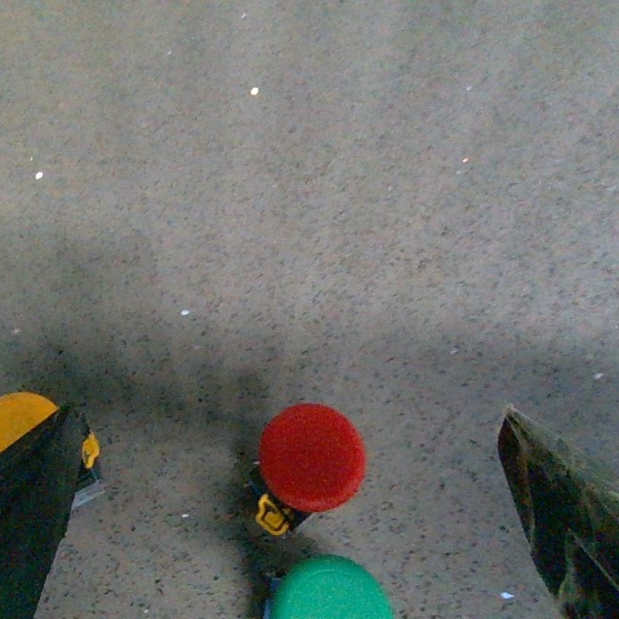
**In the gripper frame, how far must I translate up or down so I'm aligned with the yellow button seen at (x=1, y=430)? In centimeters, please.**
down by 5.7 centimeters

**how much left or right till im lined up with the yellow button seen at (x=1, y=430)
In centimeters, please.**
left by 9.3 centimeters

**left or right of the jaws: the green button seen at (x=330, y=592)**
right

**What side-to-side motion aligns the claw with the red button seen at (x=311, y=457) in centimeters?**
right by 1.5 centimeters

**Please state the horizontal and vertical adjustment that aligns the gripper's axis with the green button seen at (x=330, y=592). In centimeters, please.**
right by 1.8 centimeters and down by 7.5 centimeters

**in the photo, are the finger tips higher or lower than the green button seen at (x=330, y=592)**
higher

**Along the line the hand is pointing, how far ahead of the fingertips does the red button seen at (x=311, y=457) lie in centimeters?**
4.8 centimeters

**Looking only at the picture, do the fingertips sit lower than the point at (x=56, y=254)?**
yes

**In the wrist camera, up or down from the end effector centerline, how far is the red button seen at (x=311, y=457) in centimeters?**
down by 5.7 centimeters

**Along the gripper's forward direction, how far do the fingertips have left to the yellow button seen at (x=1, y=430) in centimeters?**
6.0 centimeters

